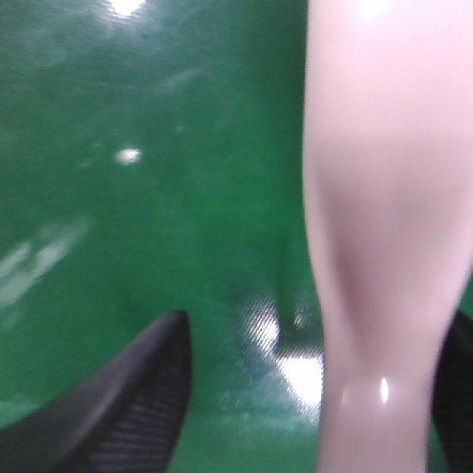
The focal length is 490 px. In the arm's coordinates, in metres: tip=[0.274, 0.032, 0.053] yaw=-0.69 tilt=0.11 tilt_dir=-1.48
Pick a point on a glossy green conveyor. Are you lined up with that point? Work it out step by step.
Glossy green conveyor: pixel (146, 122)
Where the gripper would land: (306, 340)
Error right in the image ≈ -0.044 m
Error up in the image ≈ 0.041 m
Image right, in the arm's axes = (cos(yaw), sin(yaw)) = (cos(-0.69), sin(-0.69)) = (0.771, -0.637)
Image up, in the arm's axes = (-sin(yaw), cos(yaw)) = (0.637, 0.771)
Move = error right · image right + error up · image up = -0.044 · (0.771, -0.637) + 0.041 · (0.637, 0.771) = (-0.008, 0.060) m
Goal = tip + move = (0.274, 0.032) + (-0.008, 0.060) = (0.266, 0.092) m
Distance to move = √((-0.008)² + 0.060²) = 0.061 m
Lined up (within 0.02 m)? 0.061 ≥ 0.02, so no
